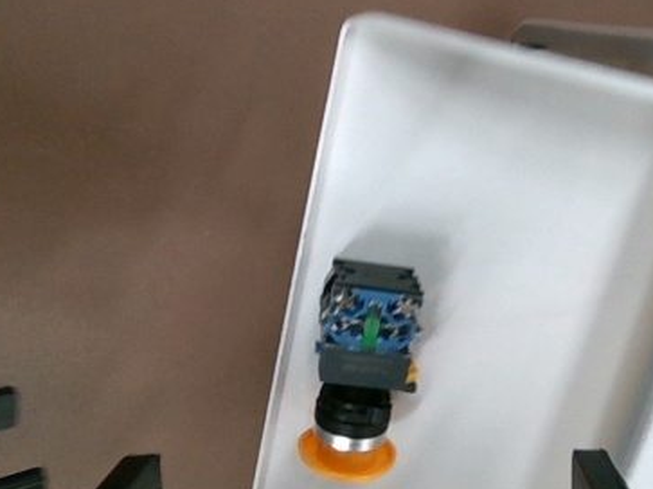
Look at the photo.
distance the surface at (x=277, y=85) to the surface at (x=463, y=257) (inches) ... 10
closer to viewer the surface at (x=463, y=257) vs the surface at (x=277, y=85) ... surface at (x=463, y=257)
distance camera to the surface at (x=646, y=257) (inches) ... 10
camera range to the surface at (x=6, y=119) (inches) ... 19
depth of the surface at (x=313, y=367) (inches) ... 11
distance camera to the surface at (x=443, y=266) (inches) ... 10
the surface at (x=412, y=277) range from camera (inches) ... 10
